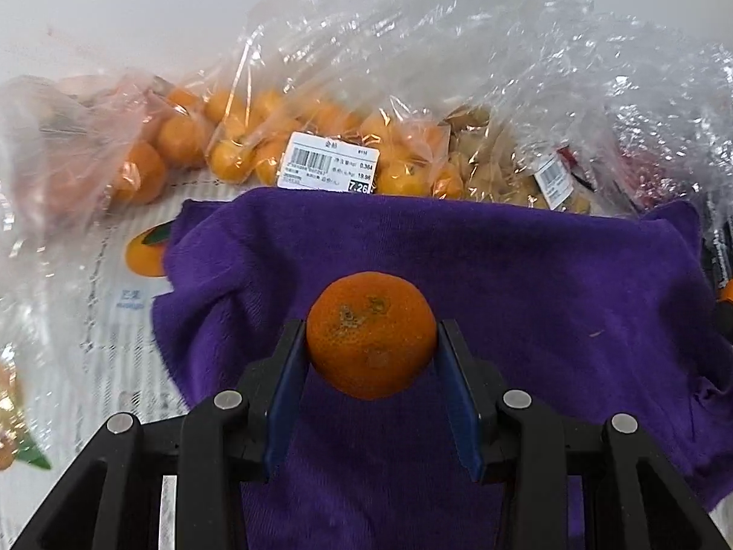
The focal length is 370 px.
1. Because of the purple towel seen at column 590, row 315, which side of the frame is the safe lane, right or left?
left
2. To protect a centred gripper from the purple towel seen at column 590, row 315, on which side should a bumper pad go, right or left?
right
